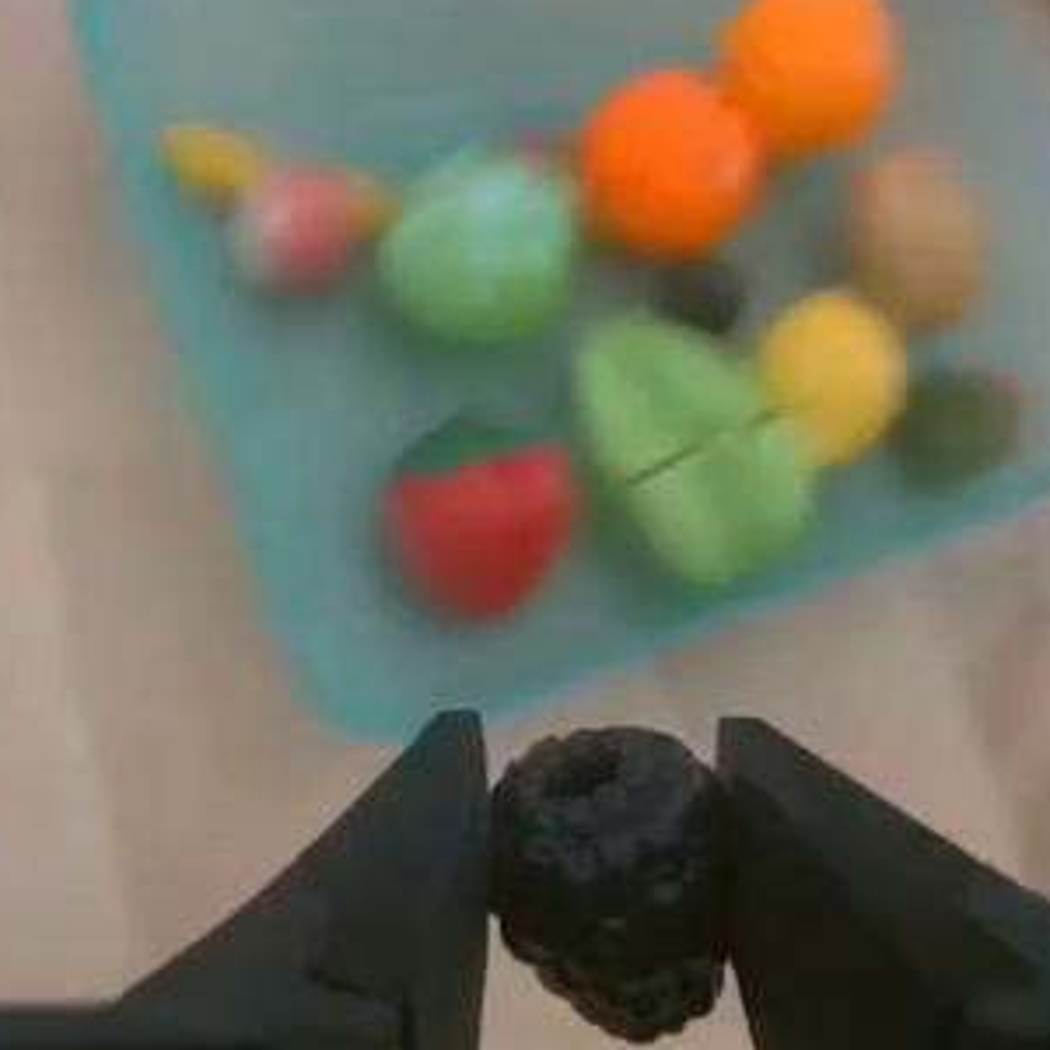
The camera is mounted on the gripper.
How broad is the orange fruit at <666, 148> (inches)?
The orange fruit at <666, 148> is roughly 1.9 inches across.
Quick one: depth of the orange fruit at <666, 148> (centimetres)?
The range from the camera to the orange fruit at <666, 148> is 31.5 centimetres.
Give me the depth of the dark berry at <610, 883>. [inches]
From the lens, the dark berry at <610, 883> is about 3.6 inches away.
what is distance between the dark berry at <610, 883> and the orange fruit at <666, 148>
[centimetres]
The Euclidean distance from the dark berry at <610, 883> to the orange fruit at <666, 148> measures 26.8 centimetres.
